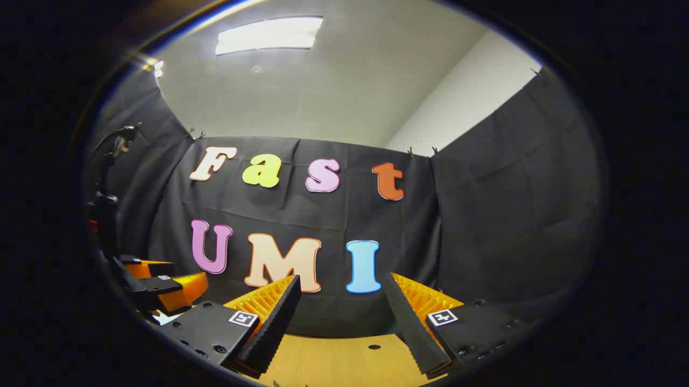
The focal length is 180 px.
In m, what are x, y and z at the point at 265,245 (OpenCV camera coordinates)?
(-0.384, 0.259, 0.736)

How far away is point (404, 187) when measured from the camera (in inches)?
40.61

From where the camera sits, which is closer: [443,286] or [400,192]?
[443,286]

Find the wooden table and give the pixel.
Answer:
[344, 357]

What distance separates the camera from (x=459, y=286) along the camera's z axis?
2.042 feet

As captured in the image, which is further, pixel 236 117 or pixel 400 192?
pixel 236 117

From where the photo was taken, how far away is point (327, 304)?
25.64 inches

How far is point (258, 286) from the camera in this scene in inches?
24.68

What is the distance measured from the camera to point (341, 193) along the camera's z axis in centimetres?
96.0

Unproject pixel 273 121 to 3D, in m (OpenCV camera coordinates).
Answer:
(-1.207, -1.457, 2.430)

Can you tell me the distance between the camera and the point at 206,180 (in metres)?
0.836

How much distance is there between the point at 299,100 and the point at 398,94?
1421 mm

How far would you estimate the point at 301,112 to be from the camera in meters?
2.294

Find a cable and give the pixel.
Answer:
(104, 139)

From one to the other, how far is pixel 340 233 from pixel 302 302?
0.442 meters

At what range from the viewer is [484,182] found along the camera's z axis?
691 mm

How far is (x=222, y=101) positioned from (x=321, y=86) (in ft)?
5.712

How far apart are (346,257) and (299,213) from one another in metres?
0.345

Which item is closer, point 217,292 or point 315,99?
point 217,292
